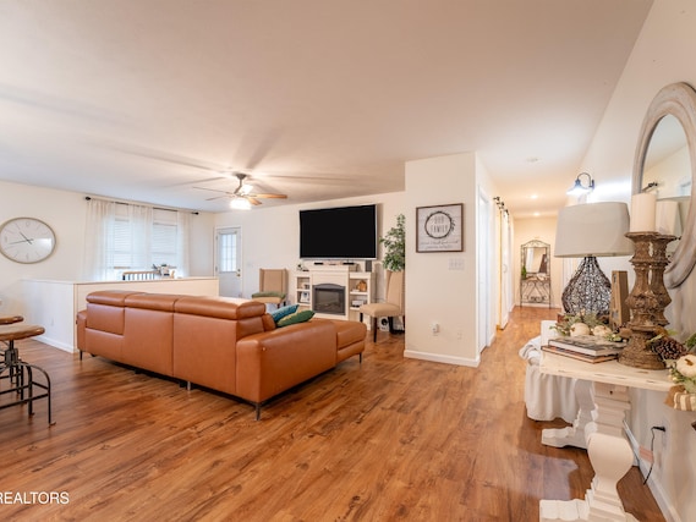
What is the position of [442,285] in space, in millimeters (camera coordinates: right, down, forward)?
(1123, 291, 3940)

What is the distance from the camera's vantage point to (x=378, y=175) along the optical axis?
189 inches

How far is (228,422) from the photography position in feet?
7.98

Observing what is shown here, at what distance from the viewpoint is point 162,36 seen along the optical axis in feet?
6.04

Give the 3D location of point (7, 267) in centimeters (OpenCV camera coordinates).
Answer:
(-527, 10, 519)

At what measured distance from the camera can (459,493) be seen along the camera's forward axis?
1.70 meters

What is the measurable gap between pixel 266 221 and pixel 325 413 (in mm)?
5642

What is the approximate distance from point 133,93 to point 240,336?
1.98 metres

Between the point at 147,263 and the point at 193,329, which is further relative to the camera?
the point at 147,263

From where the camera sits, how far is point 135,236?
6786 mm

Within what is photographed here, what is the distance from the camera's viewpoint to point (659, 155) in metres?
1.59

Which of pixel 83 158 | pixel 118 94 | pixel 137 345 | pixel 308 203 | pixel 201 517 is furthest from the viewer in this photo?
pixel 308 203

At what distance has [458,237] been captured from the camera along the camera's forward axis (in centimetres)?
381

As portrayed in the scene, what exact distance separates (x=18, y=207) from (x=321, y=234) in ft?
16.0

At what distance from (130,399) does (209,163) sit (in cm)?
277

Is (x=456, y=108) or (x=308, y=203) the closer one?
(x=456, y=108)

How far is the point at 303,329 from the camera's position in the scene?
2.93 metres

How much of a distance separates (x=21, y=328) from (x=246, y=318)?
168 cm

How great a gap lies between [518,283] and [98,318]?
9.04m

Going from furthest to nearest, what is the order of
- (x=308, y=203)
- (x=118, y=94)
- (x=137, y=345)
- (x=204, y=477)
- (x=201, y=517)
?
(x=308, y=203) → (x=137, y=345) → (x=118, y=94) → (x=204, y=477) → (x=201, y=517)

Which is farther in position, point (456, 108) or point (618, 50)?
point (456, 108)

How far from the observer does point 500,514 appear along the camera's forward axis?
1.55 meters

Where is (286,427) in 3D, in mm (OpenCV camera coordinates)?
(-432, 1183, 2364)
